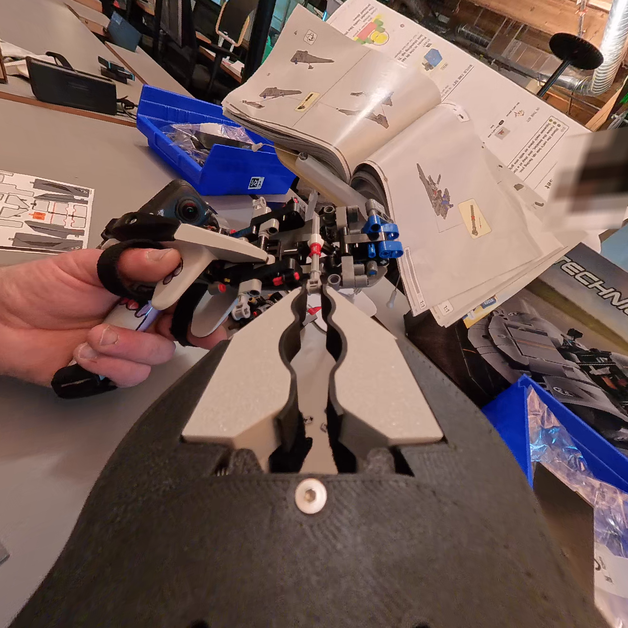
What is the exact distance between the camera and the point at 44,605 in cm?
4.0

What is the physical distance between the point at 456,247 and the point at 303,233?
0.805ft

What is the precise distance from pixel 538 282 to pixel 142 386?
0.50m

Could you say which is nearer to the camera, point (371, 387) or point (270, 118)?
point (371, 387)

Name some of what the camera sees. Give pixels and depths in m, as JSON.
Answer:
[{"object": "open instruction booklet", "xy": [425, 142], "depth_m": 0.319}, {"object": "bench", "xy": [61, 459], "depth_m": 0.192}, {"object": "half-built model", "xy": [305, 248], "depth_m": 0.174}]

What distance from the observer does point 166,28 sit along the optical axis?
122.4cm

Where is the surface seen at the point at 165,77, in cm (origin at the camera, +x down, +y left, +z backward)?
(-85.0, 53.2, -94.6)

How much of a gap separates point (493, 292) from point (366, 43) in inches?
16.70

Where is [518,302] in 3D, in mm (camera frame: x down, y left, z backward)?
(-18, -300, -387)

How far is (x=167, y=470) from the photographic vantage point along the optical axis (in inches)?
2.23

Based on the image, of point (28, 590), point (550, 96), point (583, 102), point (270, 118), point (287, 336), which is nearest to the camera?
point (287, 336)

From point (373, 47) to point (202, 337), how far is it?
50.8cm

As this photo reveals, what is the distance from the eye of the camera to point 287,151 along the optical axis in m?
0.38

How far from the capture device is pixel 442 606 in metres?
0.04

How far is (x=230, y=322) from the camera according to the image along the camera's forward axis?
1.085 ft

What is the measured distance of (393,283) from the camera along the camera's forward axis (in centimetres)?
70.2

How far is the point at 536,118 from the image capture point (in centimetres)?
37.2

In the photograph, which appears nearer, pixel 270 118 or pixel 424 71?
pixel 270 118
